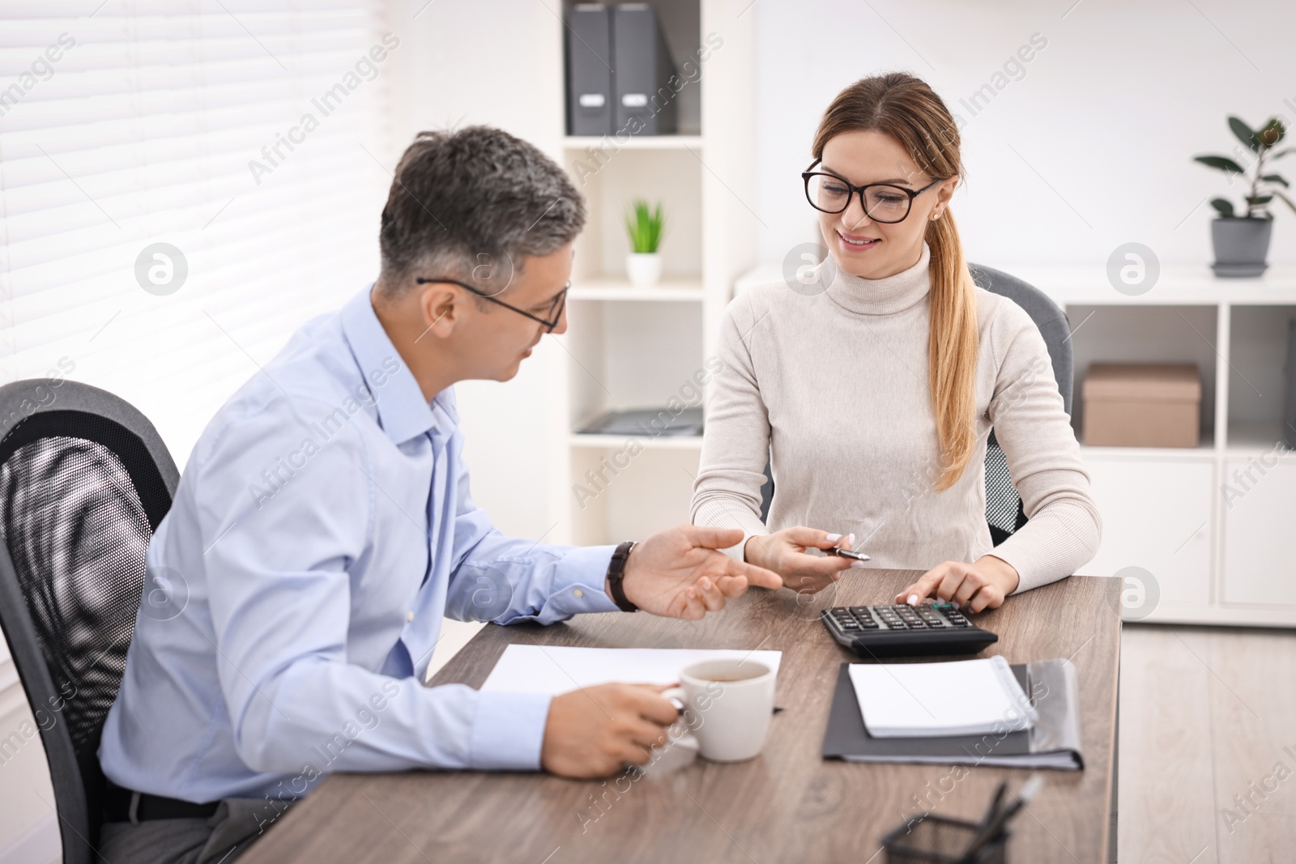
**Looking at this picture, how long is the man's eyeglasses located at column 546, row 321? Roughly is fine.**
0.2 m

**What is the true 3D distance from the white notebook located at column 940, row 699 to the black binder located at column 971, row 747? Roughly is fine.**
0.1 m

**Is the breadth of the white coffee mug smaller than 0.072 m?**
No

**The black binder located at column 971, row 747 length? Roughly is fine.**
0.3 m

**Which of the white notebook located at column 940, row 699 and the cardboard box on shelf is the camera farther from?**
The cardboard box on shelf

